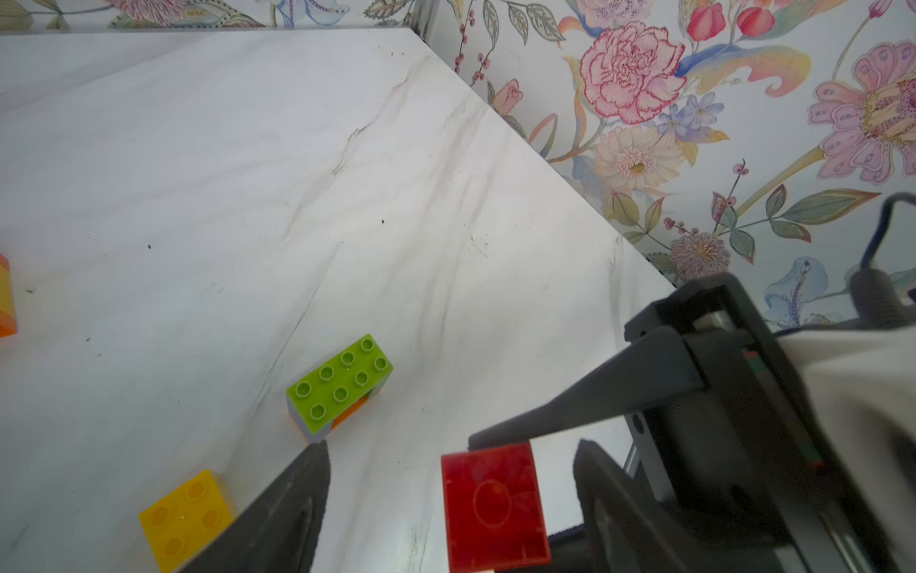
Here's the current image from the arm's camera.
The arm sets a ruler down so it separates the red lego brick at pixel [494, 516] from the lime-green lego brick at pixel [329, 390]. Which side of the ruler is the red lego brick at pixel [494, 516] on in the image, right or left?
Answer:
right
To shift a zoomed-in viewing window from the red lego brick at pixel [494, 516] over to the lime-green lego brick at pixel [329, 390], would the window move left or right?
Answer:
left
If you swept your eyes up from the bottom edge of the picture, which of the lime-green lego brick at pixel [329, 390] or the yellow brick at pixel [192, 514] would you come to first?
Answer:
the yellow brick
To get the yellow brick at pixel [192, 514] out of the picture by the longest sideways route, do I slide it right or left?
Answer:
right
